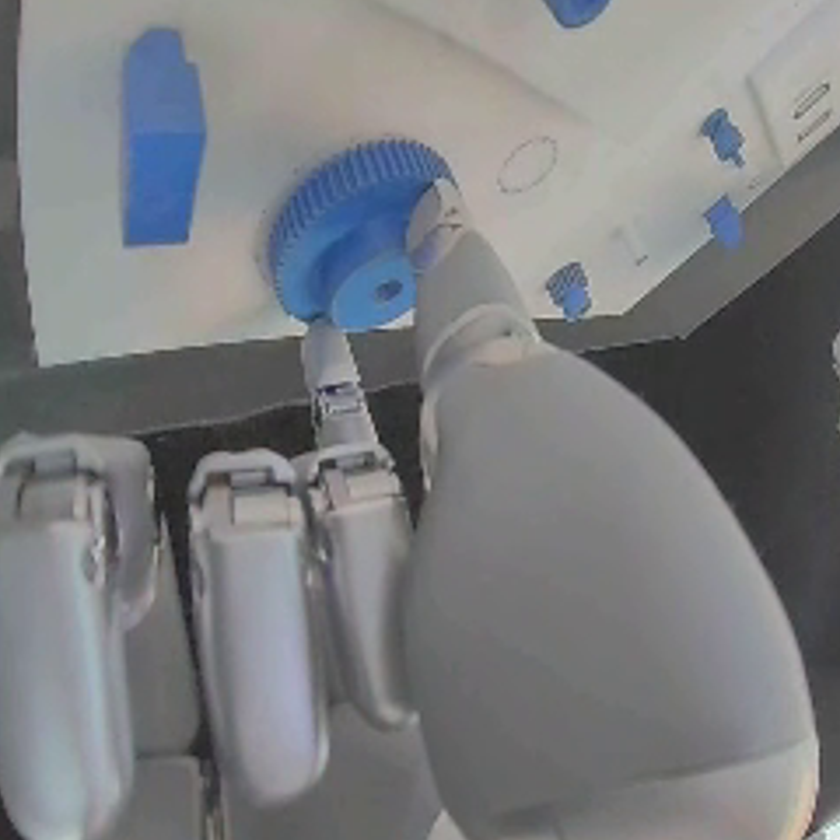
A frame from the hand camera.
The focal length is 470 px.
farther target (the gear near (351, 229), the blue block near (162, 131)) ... gear
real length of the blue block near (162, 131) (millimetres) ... 31
